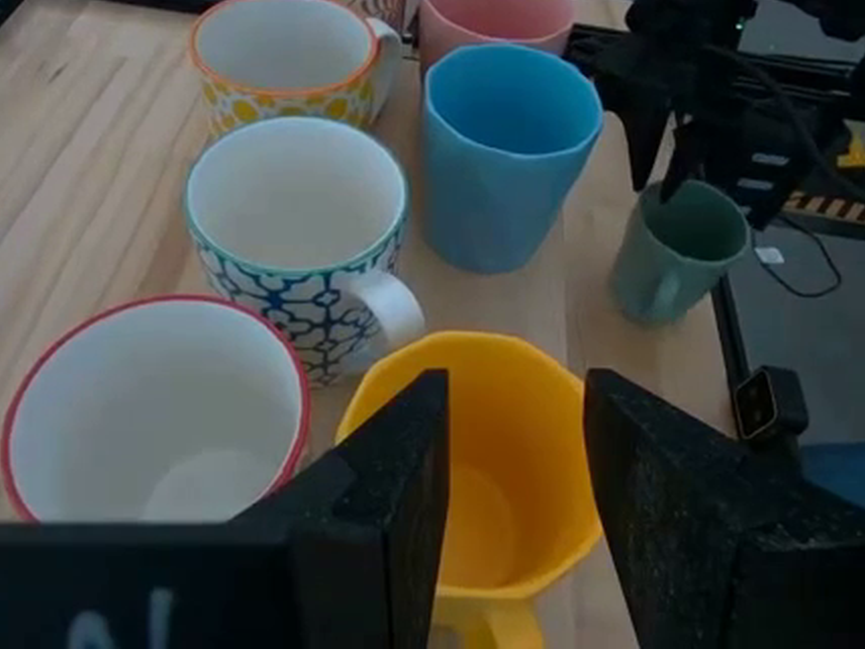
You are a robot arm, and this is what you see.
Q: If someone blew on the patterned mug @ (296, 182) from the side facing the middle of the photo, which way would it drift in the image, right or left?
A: left
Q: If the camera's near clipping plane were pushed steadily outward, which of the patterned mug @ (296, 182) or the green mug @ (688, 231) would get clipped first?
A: the patterned mug
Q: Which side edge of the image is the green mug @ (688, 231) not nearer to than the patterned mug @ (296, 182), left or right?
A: left
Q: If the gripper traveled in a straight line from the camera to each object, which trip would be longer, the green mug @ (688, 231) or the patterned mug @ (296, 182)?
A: the green mug
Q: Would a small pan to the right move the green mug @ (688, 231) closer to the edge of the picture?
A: no
